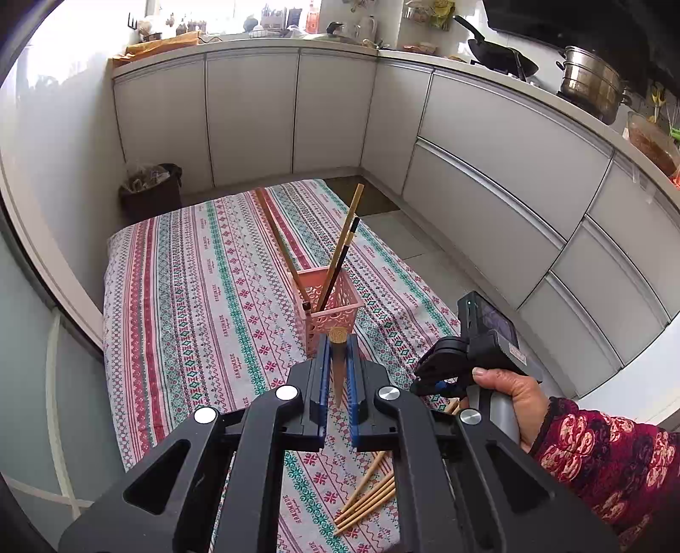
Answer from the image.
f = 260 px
farther object (the surface at column 282, row 193 | the surface at column 202, row 224):
the surface at column 282, row 193
depth at the surface at column 295, row 95:
95 cm
range offset the surface at column 453, row 192 behind the surface at column 310, row 439:
84 cm
